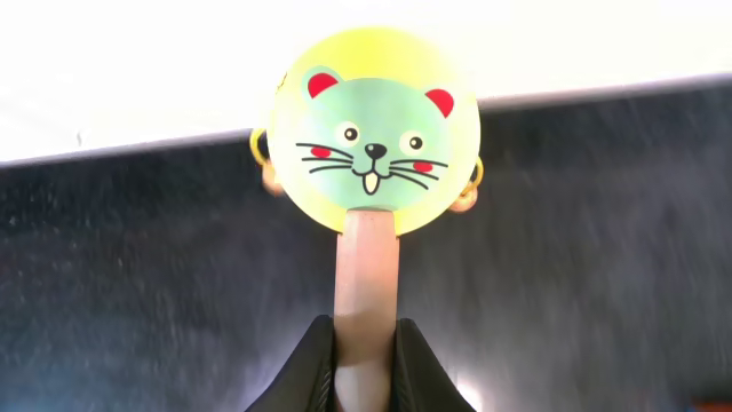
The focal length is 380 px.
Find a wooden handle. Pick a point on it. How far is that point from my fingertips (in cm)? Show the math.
Where the fingertips would meet: at (368, 320), depth ≈ 9.8 cm
Wooden handle: at (367, 259), depth ≈ 8.6 cm
Ahead = object depth − fingertip depth = 8.6 − 9.8 = -1.2 cm
Right of the fingertips ≈ 0.0 cm
Down from the fingertips ≈ -1.8 cm
Total distance = √(ahead² + right² + down²) = √((-1.2)² + 0.0² + (-1.8)²) = 2.2 cm
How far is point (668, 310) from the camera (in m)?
0.222
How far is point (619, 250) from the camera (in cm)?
22.8
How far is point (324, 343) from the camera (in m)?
0.079
